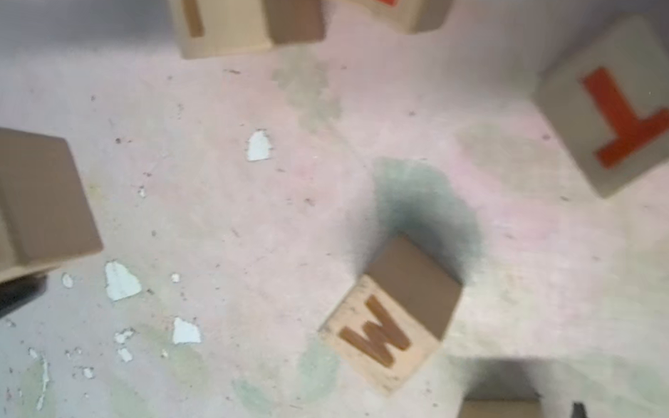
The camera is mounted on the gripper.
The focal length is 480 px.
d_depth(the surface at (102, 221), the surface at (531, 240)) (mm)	84
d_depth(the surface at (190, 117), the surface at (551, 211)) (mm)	50
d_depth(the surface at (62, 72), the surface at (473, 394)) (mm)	33
